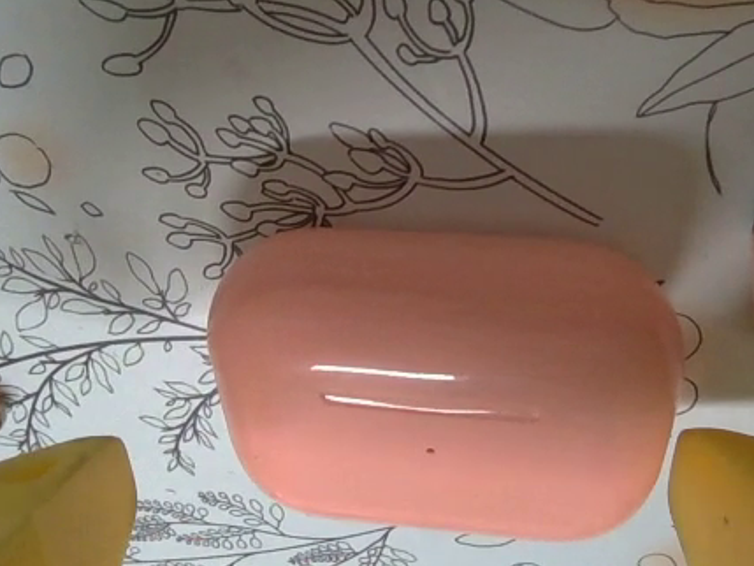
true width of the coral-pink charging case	57 millimetres
